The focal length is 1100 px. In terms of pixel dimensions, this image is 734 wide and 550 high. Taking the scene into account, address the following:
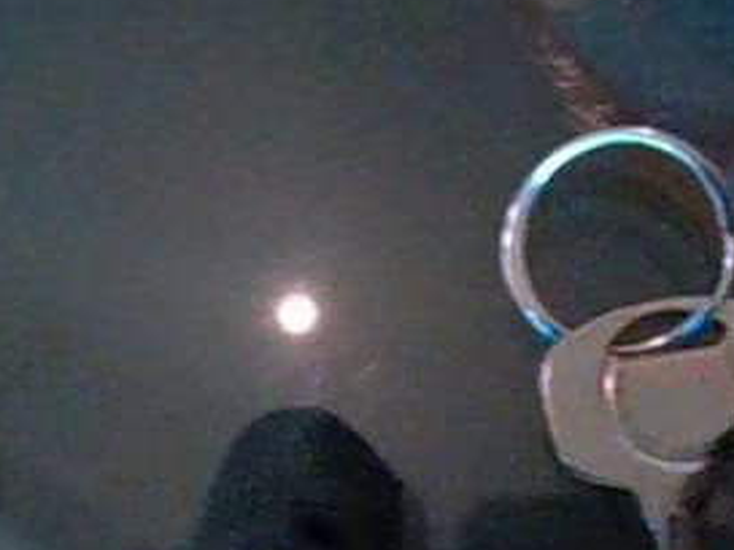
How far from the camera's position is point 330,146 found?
0.135 meters

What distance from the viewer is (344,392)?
0.124 m

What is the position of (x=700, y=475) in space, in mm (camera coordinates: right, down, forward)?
(30, 18, 94)

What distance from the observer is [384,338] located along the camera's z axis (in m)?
0.125

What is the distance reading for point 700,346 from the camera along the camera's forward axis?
0.099 metres

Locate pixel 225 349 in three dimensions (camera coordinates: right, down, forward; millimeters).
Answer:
(-16, 9, 130)

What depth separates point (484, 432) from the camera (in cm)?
11.2

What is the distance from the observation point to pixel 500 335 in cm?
11.9

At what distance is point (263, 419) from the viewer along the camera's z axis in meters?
0.095

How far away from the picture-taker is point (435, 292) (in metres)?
0.125

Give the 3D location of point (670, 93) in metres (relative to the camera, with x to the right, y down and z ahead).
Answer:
(0.035, -0.021, 0.123)

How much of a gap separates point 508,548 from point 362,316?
3.9cm

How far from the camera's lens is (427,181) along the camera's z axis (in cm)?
13.0
